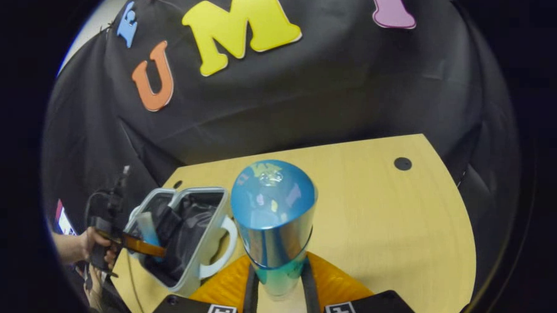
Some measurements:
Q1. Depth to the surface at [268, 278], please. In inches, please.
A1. 3.8

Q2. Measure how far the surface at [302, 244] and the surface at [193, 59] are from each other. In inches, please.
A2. 29.9

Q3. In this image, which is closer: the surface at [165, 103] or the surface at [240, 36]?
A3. surface at [240, 36]

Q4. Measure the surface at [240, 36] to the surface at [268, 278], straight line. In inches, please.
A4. 27.0

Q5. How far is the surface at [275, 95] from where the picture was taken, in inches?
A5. 25.1

